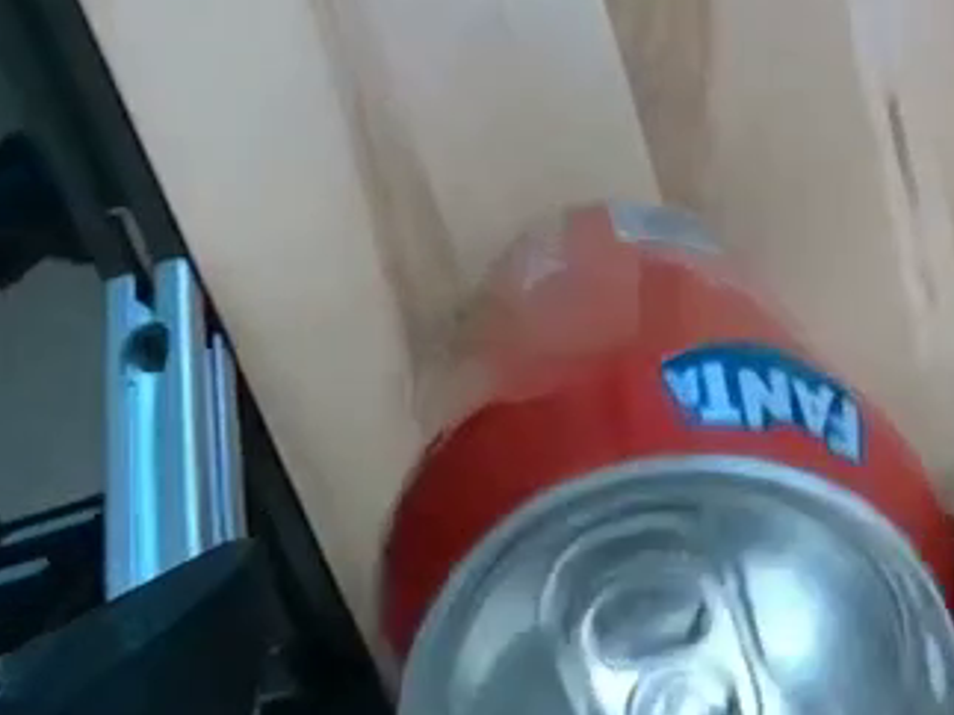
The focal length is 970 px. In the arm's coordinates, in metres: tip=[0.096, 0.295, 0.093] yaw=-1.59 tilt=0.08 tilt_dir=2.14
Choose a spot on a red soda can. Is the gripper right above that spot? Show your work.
Red soda can: pixel (677, 636)
Spot straight below the gripper: (629, 593)
Error right in the image ≈ 0.004 m
Error up in the image ≈ 0.008 m (as if seen from straight overhead; perspective puts the point's pixel below the landing spot)
Image right, in the arm's axes = (cos(yaw), sin(yaw)) = (cos(-1.59), sin(-1.59)) = (-0.019, -1.000)
Image up, in the arm's axes = (-sin(yaw), cos(yaw)) = (1.000, -0.019)
Move = error right * image right + error up * image up = 0.004 * (-0.019, -1.000) + 0.008 * (1.000, -0.019) = (0.008, -0.004) m
Goal = tip + move = (0.096, 0.295) + (0.008, -0.004) = (0.104, 0.291) m
Length of the move = sqrt(0.008^2 + (-0.004)^2) = 0.009 m
Lined up (within 0.02 m)? 0.009 < 0.02, so yes
